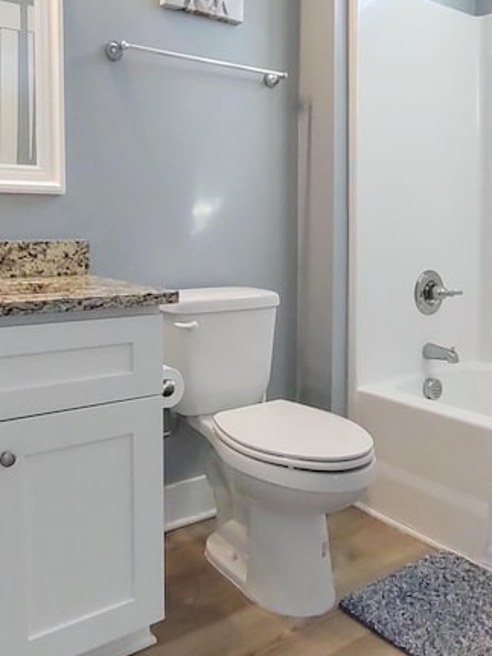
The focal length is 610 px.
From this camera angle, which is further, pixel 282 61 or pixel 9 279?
pixel 282 61

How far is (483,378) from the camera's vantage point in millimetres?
2428

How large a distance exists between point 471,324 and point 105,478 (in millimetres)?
1771

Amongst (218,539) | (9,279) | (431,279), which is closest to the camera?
(9,279)

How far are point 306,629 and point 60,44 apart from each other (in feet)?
5.31

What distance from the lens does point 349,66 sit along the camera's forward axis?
1991mm

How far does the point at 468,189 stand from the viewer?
243cm

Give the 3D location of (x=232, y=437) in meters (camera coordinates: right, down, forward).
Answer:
(-0.04, 0.27, 1.56)

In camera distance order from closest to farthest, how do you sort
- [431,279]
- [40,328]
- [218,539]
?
[40,328] → [218,539] → [431,279]

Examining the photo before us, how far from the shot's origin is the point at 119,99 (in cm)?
171

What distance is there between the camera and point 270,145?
6.76 feet

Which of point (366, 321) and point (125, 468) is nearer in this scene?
point (125, 468)

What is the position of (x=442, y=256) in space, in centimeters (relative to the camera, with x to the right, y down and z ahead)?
(76, -28, 235)

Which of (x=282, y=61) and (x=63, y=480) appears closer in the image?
(x=63, y=480)

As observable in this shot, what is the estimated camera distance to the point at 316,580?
161 centimetres

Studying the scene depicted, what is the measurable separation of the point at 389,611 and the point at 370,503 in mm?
568

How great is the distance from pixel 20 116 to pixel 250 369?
3.12ft

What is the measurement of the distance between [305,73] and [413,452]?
133 centimetres

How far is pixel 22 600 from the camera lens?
1.20 meters

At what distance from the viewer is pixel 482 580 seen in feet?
5.78

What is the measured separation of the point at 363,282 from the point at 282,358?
15.6 inches

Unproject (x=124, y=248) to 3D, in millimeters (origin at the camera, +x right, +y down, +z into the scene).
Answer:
(-363, -240, 1787)

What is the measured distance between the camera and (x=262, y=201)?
2.07 metres
